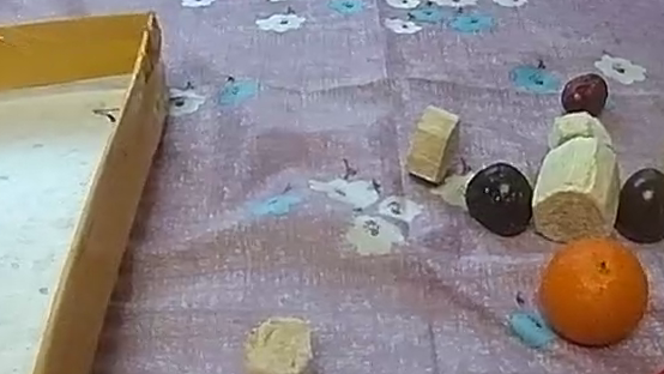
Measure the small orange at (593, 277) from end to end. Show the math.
Real span ≈ 3.4 cm
Edge pixels: (593, 237), (593, 345)
Apparent span = 345 - 237 = 108 px
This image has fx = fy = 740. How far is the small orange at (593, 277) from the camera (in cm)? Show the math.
Depth = focal length · real span / apparent span = 740 · 3.4 / 108 = 23.3 cm
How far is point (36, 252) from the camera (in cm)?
26.9
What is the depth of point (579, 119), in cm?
28.0
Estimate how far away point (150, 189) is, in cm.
29.5
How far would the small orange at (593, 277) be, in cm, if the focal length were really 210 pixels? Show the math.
Depth = focal length · real span / apparent span = 210 · 3.4 / 108 = 6.6 cm
